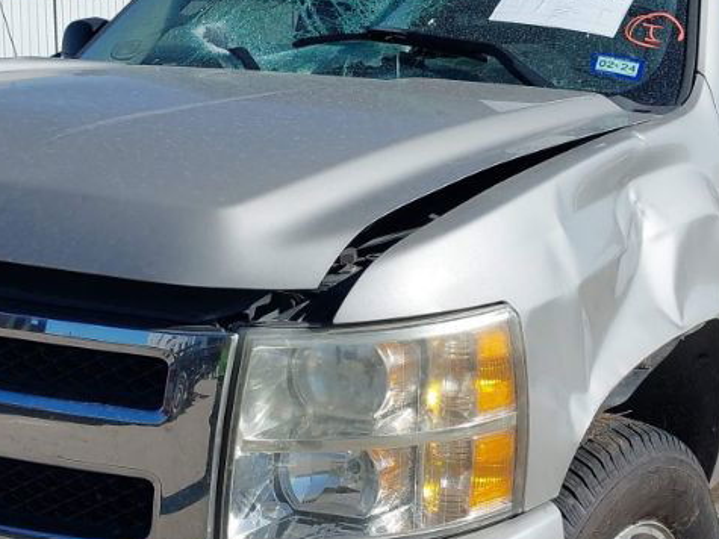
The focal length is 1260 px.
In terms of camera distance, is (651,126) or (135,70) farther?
(135,70)

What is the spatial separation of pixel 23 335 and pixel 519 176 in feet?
2.83

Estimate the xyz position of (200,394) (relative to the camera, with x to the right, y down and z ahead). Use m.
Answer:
(-0.22, 0.18, 1.77)

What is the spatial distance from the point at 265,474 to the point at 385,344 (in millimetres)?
255

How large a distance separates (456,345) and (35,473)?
67 centimetres

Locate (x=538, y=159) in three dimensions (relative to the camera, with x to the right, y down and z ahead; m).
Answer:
(0.32, -0.20, 2.30)

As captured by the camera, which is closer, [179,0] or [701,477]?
[701,477]

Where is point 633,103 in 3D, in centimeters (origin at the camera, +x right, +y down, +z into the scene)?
(61, -37, 283)

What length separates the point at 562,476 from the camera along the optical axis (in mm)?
2020

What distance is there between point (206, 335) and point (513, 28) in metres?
1.56

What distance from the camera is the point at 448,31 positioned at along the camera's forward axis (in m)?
3.10

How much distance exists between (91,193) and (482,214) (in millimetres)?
596

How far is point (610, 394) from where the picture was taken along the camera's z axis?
2215mm

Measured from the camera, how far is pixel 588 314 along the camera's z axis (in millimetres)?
2087

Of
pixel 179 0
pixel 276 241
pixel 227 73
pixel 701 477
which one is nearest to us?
pixel 276 241

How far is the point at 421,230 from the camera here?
6.30ft

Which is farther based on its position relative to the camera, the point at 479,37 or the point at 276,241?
the point at 479,37

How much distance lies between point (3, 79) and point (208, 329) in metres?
1.32

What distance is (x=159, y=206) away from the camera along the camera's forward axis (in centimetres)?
182

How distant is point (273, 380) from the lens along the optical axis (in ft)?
5.89

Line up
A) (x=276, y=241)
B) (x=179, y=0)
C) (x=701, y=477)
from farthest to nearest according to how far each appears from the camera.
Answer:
(x=179, y=0)
(x=701, y=477)
(x=276, y=241)

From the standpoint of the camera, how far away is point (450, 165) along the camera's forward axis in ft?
6.82

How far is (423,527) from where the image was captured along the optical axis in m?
1.85
